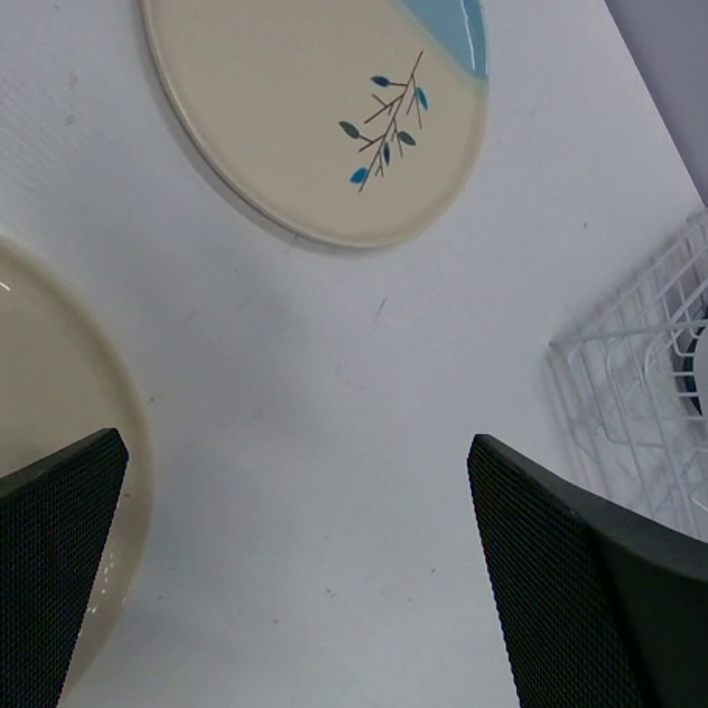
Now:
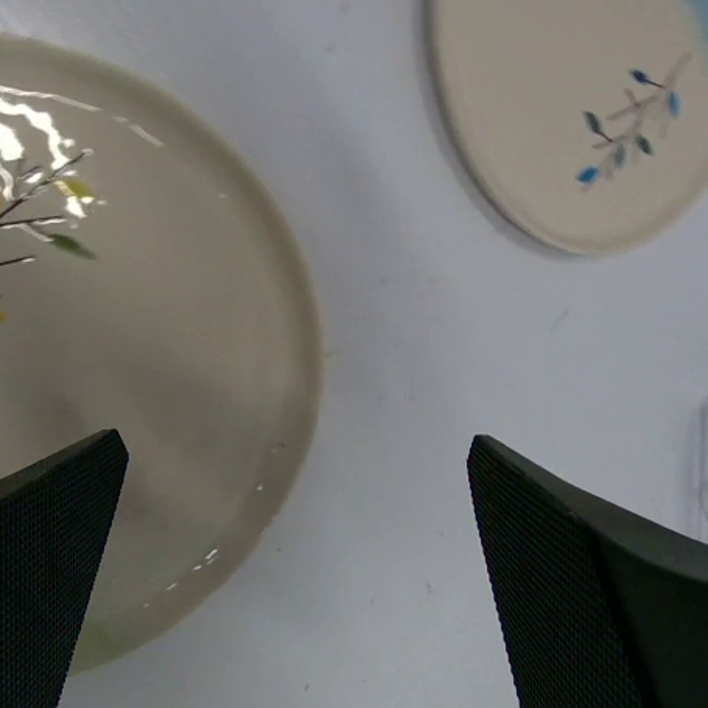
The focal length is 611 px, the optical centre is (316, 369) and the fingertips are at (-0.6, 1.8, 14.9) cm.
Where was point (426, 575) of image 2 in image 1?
[324, 581]
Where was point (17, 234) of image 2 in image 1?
out of view
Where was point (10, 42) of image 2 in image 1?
out of view
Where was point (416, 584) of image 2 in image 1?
[316, 592]
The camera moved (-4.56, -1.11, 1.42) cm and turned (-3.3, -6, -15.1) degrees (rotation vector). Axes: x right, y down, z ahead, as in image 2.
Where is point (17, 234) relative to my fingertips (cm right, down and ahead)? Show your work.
Match in image 1: out of view, so can't triangulate
Estimated depth ≈ 18.2 cm
Right of the camera = (x − centre x) × depth / focal length = (17 − 316) × 18.2 / 611 = -8.9 cm
Down from the camera = (y − centre y) × depth / focal length = (234 − 369) × 18.2 / 611 = -4.0 cm
From the fingertips = (right, down, depth) − fingertips = (-8.9, -4.0, 18.2) − (-0.6, 1.8, 14.9) = (-8.3, -5.8, 3.3) cm
Between the fingers? no
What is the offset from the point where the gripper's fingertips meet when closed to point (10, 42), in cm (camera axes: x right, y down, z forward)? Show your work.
Match in image 1: out of view, so can't triangulate
Estimated depth ≈ 17.0 cm
Right of the camera ≈ -8.7 cm
Down from the camera ≈ -9.2 cm
From the fingertips = (right, down, depth) − fingertips = (-8.7, -9.2, 17.0) − (-0.6, 1.8, 14.9) = (-8.1, -11.0, 2.1) cm
Between the fingers? no
